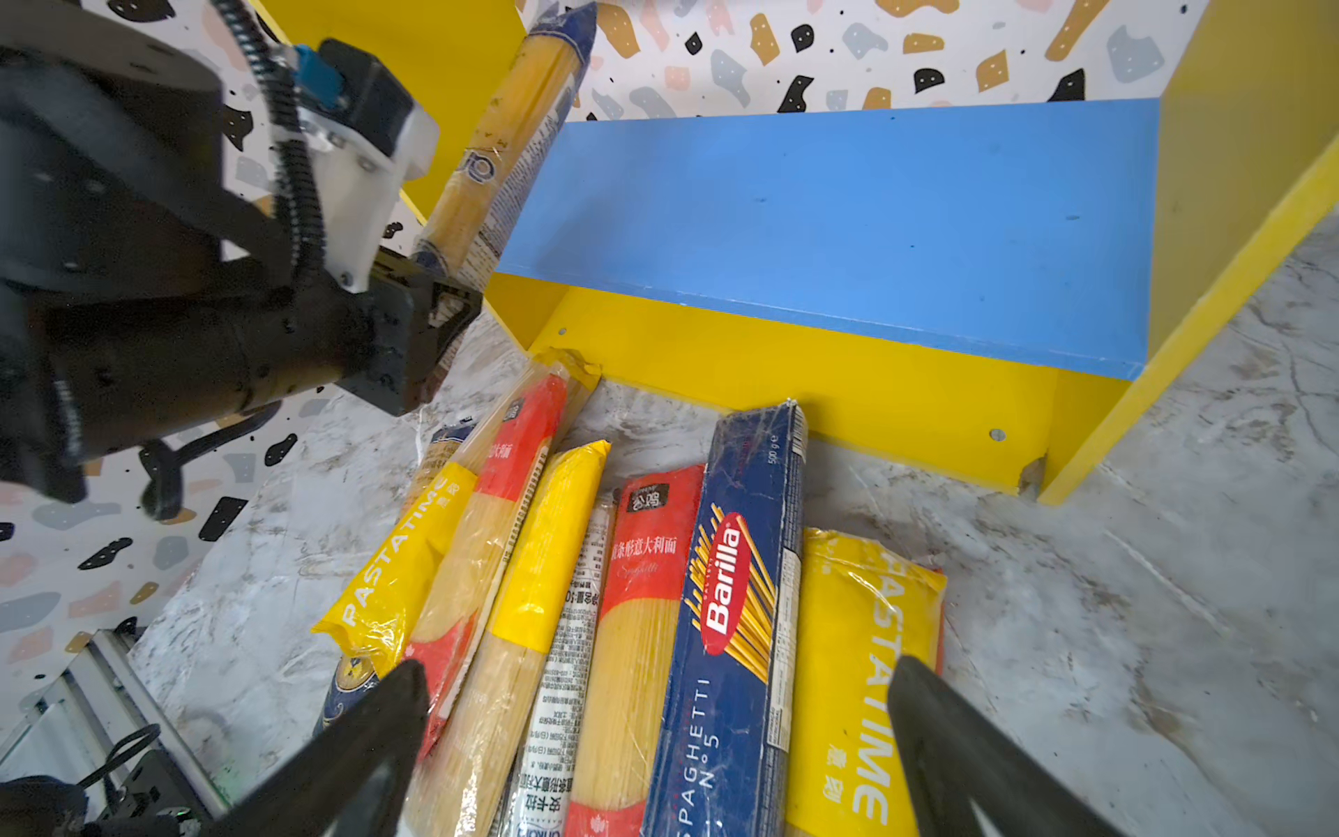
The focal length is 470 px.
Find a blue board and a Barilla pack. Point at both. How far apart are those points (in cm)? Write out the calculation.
Blue board: pixel (946, 228), depth ≈ 28.3 cm
Barilla pack: pixel (718, 780), depth ≈ 22.8 cm
Offset across the image ≈ 30.8 cm
Depth offset = 28.3 - 22.8 = 5.5 cm
Total distance = √(offset across the image² + depth offset²) = √(30.8² + 5.5²) = 31.3 cm
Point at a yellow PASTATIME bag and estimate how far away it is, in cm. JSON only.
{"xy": [872, 602], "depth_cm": 27.2}
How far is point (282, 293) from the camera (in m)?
0.196
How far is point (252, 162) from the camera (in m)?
0.574
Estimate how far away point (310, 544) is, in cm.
50.7
